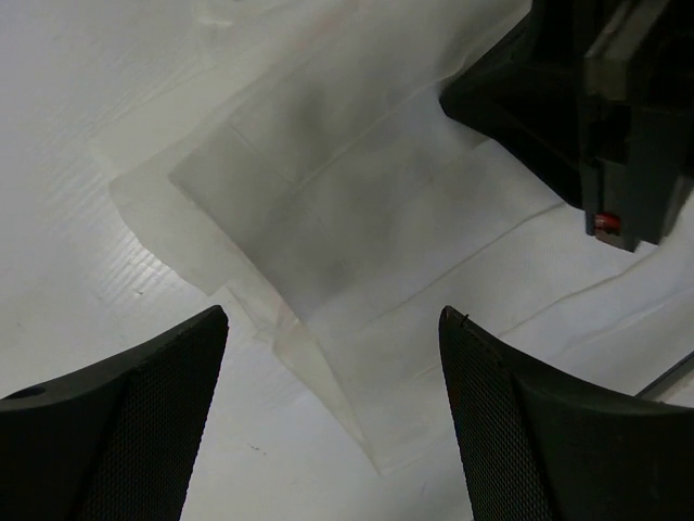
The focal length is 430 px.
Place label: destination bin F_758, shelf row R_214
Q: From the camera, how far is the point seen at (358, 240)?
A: Estimated at 240 mm.
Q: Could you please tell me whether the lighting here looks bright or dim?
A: The lighting looks fairly dim, with soft, muted tones.
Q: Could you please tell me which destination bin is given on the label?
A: The destination bin is F_758.
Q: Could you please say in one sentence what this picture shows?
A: It shows a pale, wrinkled sheet of thin material on a light surface, seen from above between two dark gripper fingers.
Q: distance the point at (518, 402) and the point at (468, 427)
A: approx 36 mm
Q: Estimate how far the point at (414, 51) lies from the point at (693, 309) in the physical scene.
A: They're about 256 mm apart.
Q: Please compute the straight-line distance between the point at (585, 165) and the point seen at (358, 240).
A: The distance is about 134 mm.
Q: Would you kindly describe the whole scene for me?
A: A thin, pale, creased sheet of material lies on a whitish surface. Two dark gripper fingers reach in from the lower corners, and a black object with a small red part is at the upper right.
